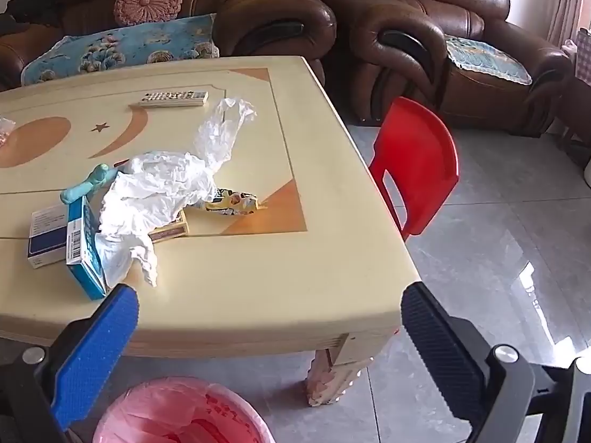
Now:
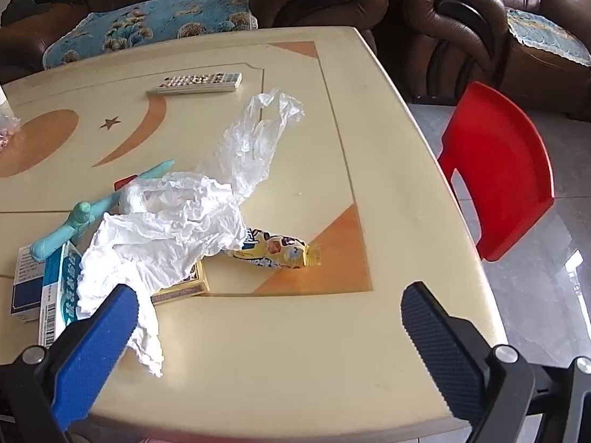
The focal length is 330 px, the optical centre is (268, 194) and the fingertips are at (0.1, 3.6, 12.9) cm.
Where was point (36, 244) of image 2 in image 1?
[67, 191]
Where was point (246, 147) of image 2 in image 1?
[216, 133]
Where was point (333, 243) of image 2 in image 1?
[278, 203]
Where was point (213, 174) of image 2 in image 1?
[192, 153]
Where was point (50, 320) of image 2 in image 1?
[75, 241]
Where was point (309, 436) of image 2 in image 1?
[267, 327]
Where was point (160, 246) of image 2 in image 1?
[154, 201]
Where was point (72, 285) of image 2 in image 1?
[90, 224]
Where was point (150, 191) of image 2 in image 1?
[148, 162]
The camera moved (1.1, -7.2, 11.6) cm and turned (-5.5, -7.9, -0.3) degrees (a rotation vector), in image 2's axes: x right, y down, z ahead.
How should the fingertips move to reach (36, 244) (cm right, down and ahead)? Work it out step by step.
In image 1: (67, 191)
Lens distortion: too large to triangulate
Depth ≈ 20.5 cm
Right of the camera ≈ -17.8 cm
Down from the camera ≈ 3.8 cm
Offset = (right, down, depth) - fingertips = (-17.8, 3.8, 20.5) - (0.1, 3.6, 12.9) = (-17.9, 0.2, 7.6) cm
Between the fingers? no
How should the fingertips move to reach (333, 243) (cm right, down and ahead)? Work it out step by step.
In image 1: (278, 203)
Lens distortion: small
Corrected for the turn = (278, 203) rotated by (5.5, 7.9, 0.3) degrees = (324, 171)
Shift in y = 171 - 243 = -72 px
Pixels from centre = 171 - 194 = -23 px
Depth = (focal length × move down - pixels from centre × move ahead) / shift = (330 × (-7.2) - (-23) × 11.6) / (-72) = (-2376 - (-266.8)) / (-72) = -2109.2 / (-72) = 29.3 cm
Right of the camera ≈ 5.9 cm
Down from the camera ≈ 4.5 cm
Offset = (right, down, depth) - fingertips = (5.9, 4.5, 29.3) - (0.1, 3.6, 12.9) = (5.8, 0.9, 16.4) cm
Between the fingers? no
